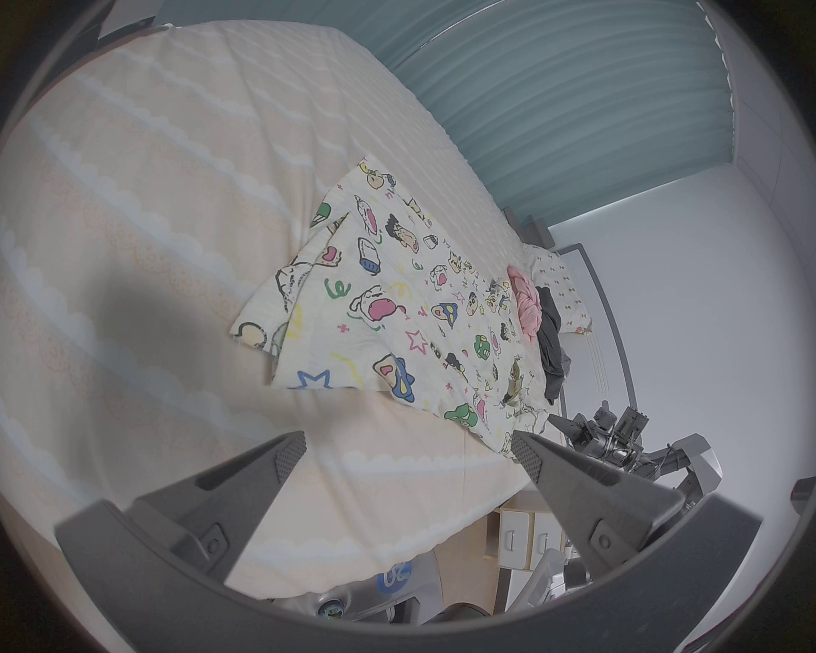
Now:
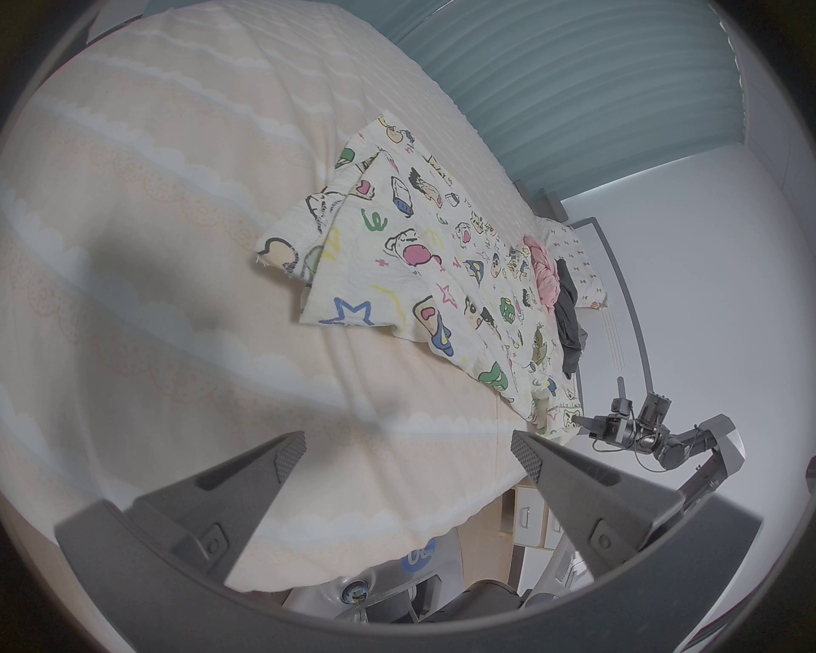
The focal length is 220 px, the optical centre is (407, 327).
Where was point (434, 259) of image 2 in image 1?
[400, 310]
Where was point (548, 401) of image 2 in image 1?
hidden
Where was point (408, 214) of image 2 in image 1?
[375, 273]
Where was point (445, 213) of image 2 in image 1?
[421, 257]
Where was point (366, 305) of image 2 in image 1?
[326, 373]
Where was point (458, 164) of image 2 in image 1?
[441, 200]
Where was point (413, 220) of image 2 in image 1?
[379, 277]
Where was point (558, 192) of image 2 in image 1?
[545, 218]
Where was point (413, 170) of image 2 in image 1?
[392, 216]
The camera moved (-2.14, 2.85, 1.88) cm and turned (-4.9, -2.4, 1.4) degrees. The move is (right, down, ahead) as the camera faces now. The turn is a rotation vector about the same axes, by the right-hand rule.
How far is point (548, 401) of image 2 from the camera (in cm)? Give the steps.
Same point in image 1: hidden, so can't triangulate
Estimated depth ≈ 33.9 cm
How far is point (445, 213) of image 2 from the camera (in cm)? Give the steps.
Same point in image 1: (421, 257)
Lens distortion: too large to triangulate
Estimated depth ≈ 27.1 cm
